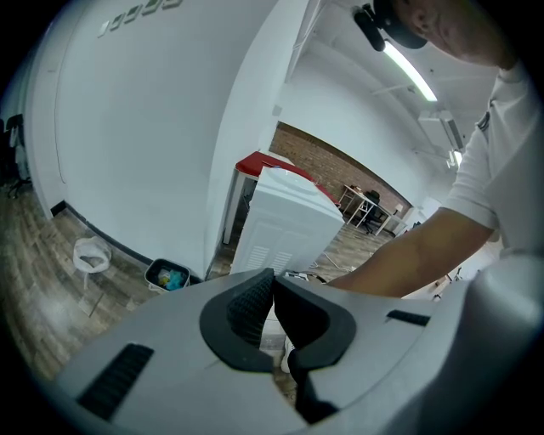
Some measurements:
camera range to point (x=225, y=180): 25.5 inches
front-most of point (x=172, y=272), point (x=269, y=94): point (x=172, y=272)
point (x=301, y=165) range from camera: 109.8 inches
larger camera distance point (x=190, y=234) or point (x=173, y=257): point (x=173, y=257)
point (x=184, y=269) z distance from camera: 25.4 inches
